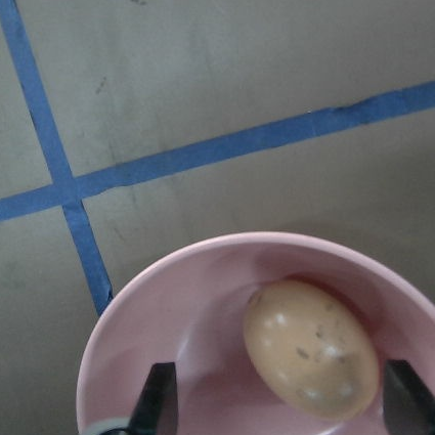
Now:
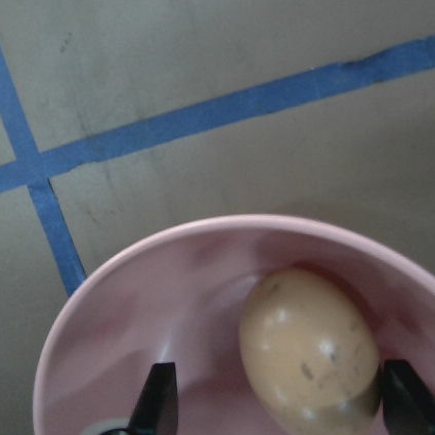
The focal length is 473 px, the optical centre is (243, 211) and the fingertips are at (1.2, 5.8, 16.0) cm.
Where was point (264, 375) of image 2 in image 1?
[269, 366]
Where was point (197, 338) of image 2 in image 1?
[208, 338]
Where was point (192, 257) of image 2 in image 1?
[206, 269]
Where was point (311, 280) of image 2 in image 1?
[307, 289]
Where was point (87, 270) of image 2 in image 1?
[112, 280]
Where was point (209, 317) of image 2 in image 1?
[219, 321]
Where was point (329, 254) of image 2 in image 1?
[323, 265]
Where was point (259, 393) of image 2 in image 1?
[266, 380]
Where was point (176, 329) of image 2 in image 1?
[191, 331]
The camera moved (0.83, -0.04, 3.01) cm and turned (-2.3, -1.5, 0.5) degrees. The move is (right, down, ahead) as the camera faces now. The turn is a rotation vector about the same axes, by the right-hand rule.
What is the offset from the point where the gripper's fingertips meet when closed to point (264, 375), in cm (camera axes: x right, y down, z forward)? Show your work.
Match in image 1: (269, 366)
Lens distortion: small
Corrected for the turn = (269, 366) rotated by (2.3, 1.5, -0.5) degrees = (282, 345)
Disparity in y = 345 - 375 = -30 px
Pixels from centre = 345 - 211 = 134 px
Depth = (focal length * move down - pixels from centre * move ahead) / disparity = (473 * (-0.04) - 134 * 3.01) / (-30) = (-18.92 - 403.34) / (-30) = -422.26 / (-30) = 14.1 cm
Right of the camera = (x - centre x) * depth / focal length = (264 - 243) * 14.1 / 473 = 0.6 cm
Down from the camera = (y - centre y) * depth / focal length = (375 - 211) * 14.1 / 473 = 4.9 cm
From the fingertips = (right, down, depth) - fingertips = (0.6, 4.9, 14.1) - (1.2, 5.8, 16.0) = (-0.6, -0.9, -1.9) cm
Would closing now pinch that exact spot? maybe
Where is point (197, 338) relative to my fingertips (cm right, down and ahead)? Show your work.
Match in image 1: (208, 338)
Lens distortion: small
Corrected for the turn = (208, 338) rotated by (2.3, 1.5, -0.5) degrees = (222, 318)
Disparity in x = 222 - 197 = 25 px
Pixels from centre = 222 - 243 = -21 px
Depth = (focal length * move right - pixels from centre * move ahead) / disparity = (473 * 0.83 - (-21) * 3.01) / 25 = (392.59 - (-63.21)) / 25 = 455.8 / 25 = 18.2 cm
Right of the camera = (x - centre x) * depth / focal length = (197 - 243) * 18.2 / 473 = -1.8 cm
Down from the camera = (y - centre y) * depth / focal length = (338 - 211) * 18.2 / 473 = 4.9 cm
From the fingertips = (right, down, depth) - fingertips = (-1.8, 4.9, 18.2) - (1.2, 5.8, 16.0) = (-3.0, -0.9, 2.2) cm
Would closing now pinch that exact spot? no
